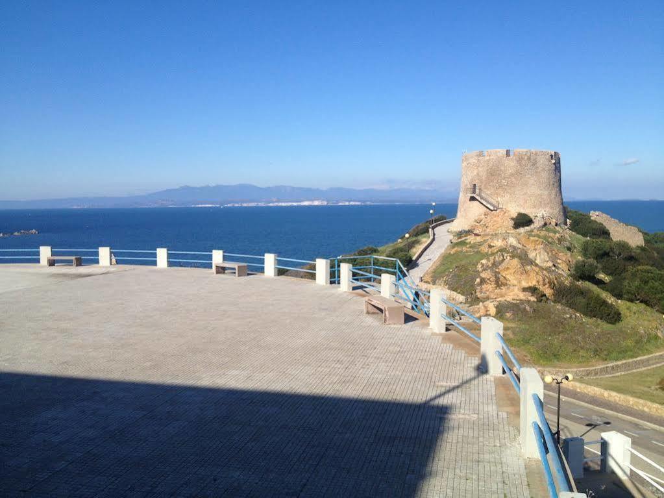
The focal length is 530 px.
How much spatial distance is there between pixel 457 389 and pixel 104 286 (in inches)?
458

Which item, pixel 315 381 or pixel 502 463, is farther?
pixel 315 381

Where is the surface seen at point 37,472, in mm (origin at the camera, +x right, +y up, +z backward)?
(-2757, -2089, -4945)

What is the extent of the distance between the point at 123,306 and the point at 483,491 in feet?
33.0

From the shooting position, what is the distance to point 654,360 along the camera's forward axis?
25938mm

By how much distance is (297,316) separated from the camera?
11320mm

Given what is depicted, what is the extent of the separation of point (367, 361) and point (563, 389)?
1587 centimetres

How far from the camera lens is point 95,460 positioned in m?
5.16

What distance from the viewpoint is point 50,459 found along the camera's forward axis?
5191 millimetres

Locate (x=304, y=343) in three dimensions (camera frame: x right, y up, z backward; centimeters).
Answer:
(-49, -166, -931)

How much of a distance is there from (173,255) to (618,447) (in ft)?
232

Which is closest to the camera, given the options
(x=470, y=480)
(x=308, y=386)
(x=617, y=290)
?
(x=470, y=480)

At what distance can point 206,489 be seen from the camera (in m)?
4.62

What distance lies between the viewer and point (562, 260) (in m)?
34.5

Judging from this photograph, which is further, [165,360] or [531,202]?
[531,202]

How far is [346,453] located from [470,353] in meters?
3.91

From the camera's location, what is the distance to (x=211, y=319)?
11.2m

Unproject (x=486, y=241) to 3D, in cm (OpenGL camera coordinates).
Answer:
(1094, 55, -3744)

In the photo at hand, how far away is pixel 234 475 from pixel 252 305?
305 inches

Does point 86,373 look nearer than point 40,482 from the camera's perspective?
No

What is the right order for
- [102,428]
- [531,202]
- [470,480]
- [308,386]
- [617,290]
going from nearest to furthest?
[470,480] < [102,428] < [308,386] < [617,290] < [531,202]

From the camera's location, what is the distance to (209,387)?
7.20 m

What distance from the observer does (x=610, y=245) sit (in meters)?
38.3
